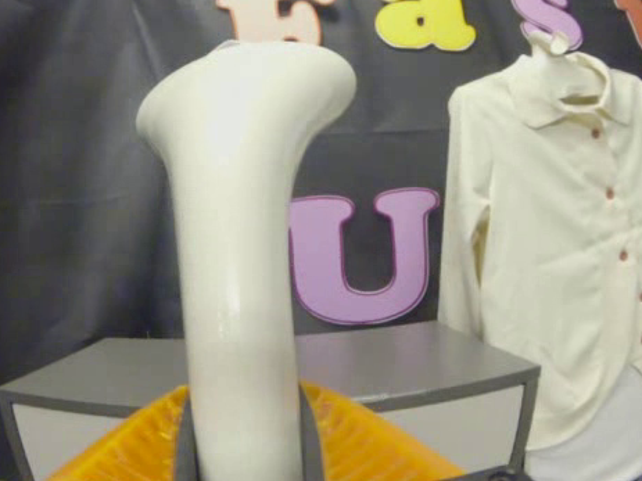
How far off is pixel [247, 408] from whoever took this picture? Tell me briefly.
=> Judging by eye, pixel [247, 408] is 12.0 centimetres from the camera.
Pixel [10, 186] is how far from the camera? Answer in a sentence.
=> From the viewpoint of this photo, pixel [10, 186] is 52.9 centimetres away.
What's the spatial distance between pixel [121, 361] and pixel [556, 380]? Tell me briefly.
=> From pixel [121, 361] to pixel [556, 380] it is 56.3 centimetres.
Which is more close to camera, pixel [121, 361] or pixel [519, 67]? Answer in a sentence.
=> Between pixel [121, 361] and pixel [519, 67], the one closer to the camera is pixel [121, 361].
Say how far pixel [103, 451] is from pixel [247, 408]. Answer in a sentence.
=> Measured point to point, pixel [103, 451] and pixel [247, 408] are 4.2 centimetres apart.
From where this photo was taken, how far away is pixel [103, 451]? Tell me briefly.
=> The distance between the lens and pixel [103, 451] is 9.4 centimetres.
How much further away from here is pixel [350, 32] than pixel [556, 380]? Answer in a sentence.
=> Seen from the camera, pixel [350, 32] lies further off than pixel [556, 380] by about 39.7 centimetres.
